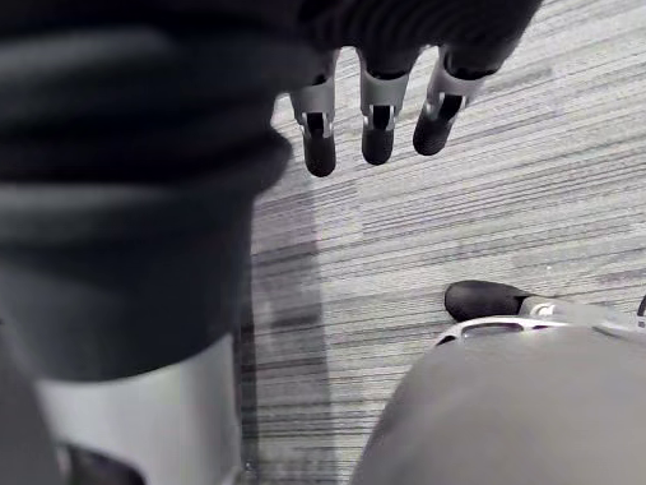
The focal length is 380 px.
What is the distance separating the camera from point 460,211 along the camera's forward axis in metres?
0.62

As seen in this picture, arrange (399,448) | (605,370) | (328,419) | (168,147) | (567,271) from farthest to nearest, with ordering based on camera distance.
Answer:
1. (328,419)
2. (567,271)
3. (605,370)
4. (399,448)
5. (168,147)

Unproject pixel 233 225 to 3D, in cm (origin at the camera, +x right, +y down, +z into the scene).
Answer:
(-1.4, -0.3, 6.2)

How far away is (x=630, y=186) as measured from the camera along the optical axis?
1.713ft

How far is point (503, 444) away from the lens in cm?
10.7

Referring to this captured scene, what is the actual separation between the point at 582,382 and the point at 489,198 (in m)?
0.51

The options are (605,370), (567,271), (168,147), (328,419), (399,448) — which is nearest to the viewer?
(168,147)

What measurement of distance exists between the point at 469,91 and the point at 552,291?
1.688 feet

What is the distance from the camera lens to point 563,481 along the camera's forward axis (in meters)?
0.09

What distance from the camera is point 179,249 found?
0.06 m

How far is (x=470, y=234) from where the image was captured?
0.60 metres

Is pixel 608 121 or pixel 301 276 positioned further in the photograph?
pixel 301 276

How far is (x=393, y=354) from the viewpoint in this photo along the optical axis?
630mm

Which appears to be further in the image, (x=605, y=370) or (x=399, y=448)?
(x=605, y=370)

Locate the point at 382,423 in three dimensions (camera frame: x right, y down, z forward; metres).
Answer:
(0.020, 0.061, 0.132)

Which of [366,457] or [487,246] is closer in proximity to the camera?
[366,457]

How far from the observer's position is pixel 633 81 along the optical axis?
54.0 centimetres

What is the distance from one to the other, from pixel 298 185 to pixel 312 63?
0.69 metres

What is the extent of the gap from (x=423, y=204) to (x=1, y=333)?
1.827 feet

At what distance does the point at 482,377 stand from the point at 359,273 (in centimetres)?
53.4

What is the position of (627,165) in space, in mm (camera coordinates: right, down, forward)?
(425, -108, 528)

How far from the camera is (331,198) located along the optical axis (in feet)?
2.37

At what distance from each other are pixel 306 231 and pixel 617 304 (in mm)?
492
